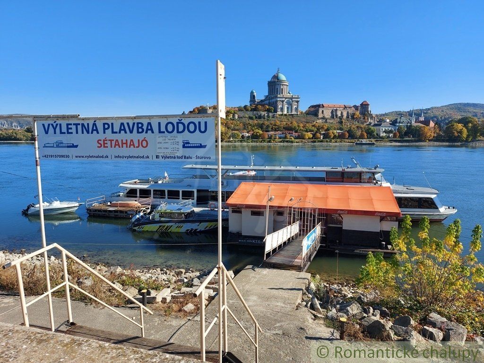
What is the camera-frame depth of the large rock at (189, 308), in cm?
745.5
